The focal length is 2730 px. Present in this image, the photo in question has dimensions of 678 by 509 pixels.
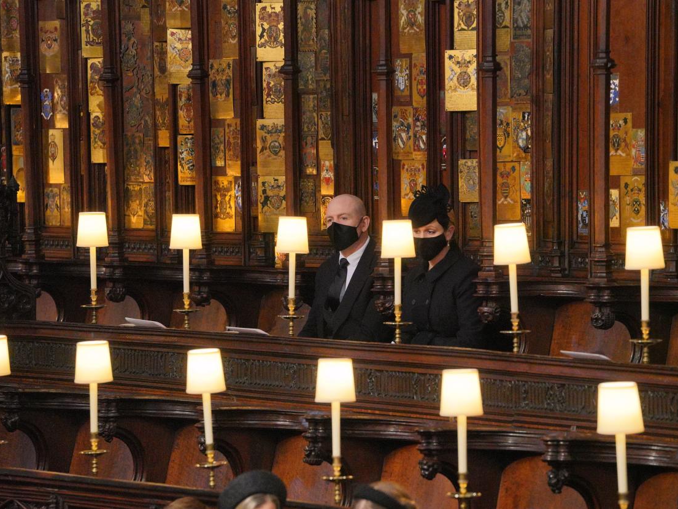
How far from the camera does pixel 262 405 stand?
1493cm

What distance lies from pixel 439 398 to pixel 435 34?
20.3 feet

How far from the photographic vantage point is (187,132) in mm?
21984

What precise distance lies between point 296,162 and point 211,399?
3.99 m

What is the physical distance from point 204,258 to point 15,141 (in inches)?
220

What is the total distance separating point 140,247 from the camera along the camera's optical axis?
73.5 ft

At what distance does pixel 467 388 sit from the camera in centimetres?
1063

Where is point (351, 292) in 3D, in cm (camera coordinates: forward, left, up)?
(1639, -7, -23)

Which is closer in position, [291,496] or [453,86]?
[291,496]

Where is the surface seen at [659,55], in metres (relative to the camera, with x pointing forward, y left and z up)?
(17.06, -2.00, 1.24)

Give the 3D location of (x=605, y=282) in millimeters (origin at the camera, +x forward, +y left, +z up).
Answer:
(15024, -1466, -152)

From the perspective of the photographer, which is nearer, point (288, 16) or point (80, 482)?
point (80, 482)

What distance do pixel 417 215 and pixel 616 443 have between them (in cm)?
549

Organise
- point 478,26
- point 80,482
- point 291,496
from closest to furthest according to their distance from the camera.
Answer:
point 80,482 → point 291,496 → point 478,26

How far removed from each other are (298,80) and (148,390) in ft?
14.8

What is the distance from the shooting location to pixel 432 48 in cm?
1939

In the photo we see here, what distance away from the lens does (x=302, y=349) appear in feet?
48.7

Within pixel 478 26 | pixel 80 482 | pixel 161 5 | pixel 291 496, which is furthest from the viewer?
pixel 161 5

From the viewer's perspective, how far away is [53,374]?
17.0 meters

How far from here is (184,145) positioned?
2191cm

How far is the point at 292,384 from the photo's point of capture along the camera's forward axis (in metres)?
15.0

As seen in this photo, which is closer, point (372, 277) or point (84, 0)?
point (372, 277)

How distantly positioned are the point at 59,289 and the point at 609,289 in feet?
24.4
